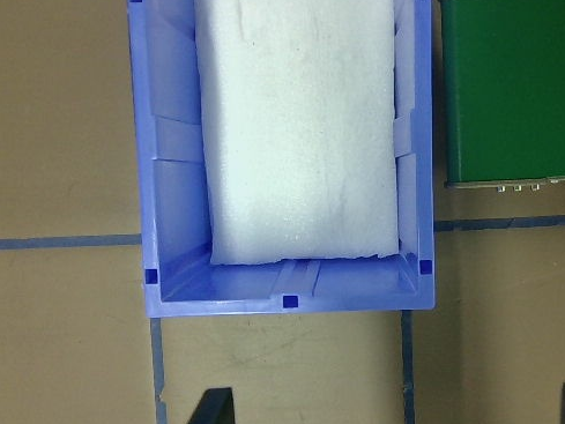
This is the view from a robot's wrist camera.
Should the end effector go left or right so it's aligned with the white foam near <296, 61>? left
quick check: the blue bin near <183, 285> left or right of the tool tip left
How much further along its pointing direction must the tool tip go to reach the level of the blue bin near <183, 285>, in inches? 9.6 in
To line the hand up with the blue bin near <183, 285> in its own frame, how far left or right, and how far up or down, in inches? 5.6 in to the left and 1.2 in down
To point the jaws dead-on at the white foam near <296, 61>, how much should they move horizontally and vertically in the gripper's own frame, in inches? 2.5 in to the left and 5.9 in up
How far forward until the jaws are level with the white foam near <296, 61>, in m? 0.324 m
